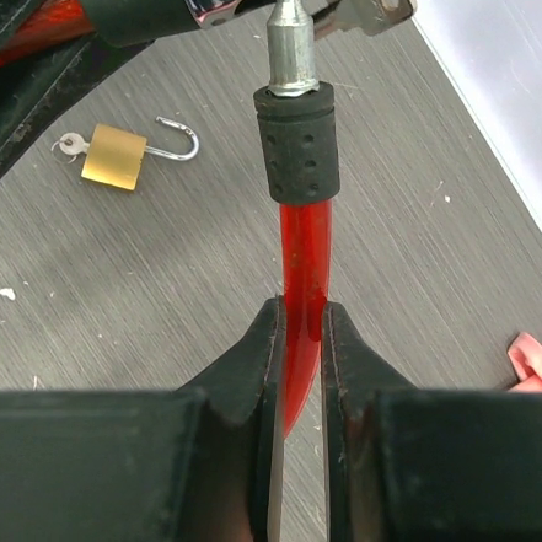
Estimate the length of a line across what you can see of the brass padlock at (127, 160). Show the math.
Real size ~ 4.8 cm
Endpoints: (123, 131), (131, 189)
Apparent size = sqrt((131 - 123)**2 + (189 - 131)**2) = 59 px
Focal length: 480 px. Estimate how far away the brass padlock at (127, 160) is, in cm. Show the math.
Distance from the camera = focal length * real size / apparent size = 480 * 4.8 / 59 = 39.1 cm
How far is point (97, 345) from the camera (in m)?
0.35
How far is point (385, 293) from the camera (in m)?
0.47
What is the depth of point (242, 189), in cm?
43.0
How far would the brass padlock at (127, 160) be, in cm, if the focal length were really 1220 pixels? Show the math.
Distance from the camera = focal length * real size / apparent size = 1220 * 4.8 / 59 = 99.3 cm
